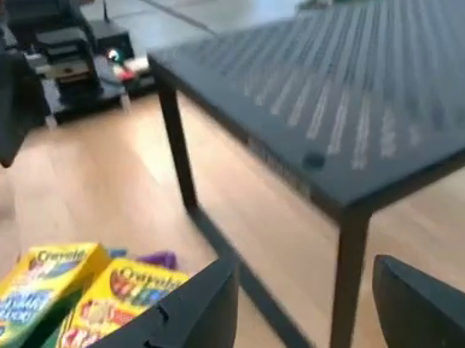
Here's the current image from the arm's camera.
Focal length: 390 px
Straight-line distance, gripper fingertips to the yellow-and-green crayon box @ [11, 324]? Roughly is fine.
Distance is 0.24 meters.
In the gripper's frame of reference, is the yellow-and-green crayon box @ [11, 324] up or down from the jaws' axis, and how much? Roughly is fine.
Move the gripper 0.11 meters down.
